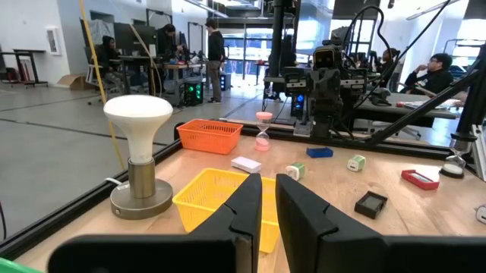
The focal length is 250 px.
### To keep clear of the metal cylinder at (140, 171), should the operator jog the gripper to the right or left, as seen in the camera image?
Right.

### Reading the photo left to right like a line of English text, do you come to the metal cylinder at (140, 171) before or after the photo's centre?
Before.

